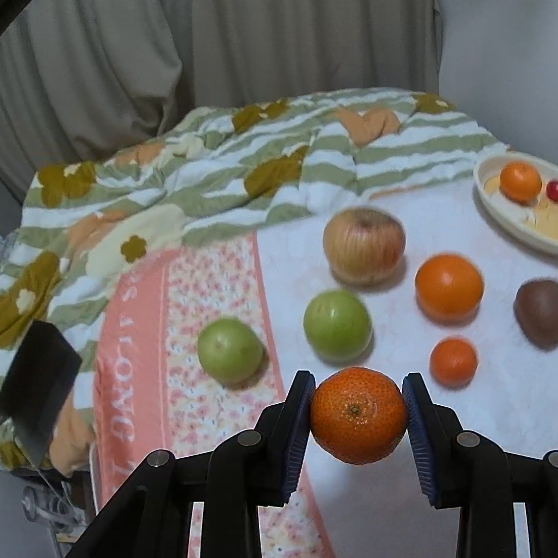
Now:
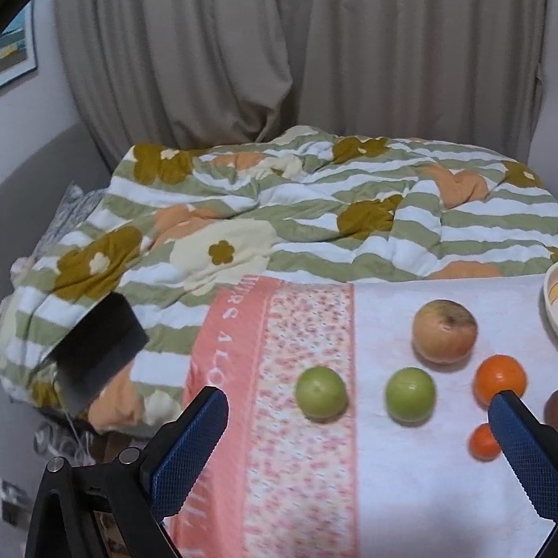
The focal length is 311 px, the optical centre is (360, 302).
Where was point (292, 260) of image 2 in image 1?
[205, 235]
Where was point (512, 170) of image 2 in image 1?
[423, 101]
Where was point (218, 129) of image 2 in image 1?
[117, 134]
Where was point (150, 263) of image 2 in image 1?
[70, 282]
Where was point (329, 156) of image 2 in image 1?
[230, 128]
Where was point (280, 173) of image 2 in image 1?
[183, 156]
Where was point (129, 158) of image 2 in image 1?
[35, 185]
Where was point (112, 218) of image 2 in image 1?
[29, 251]
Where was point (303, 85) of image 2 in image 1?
[194, 67]
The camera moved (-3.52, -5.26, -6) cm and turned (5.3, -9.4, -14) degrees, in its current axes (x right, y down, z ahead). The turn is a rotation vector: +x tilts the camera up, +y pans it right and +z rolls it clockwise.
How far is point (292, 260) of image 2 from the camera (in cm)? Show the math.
Match in image 1: (205, 235)
Lens distortion: too large to triangulate
Estimated depth ≈ 71.0 cm
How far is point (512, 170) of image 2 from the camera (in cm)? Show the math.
Match in image 1: (423, 101)
Lens distortion: too large to triangulate
Estimated depth ≈ 103.1 cm
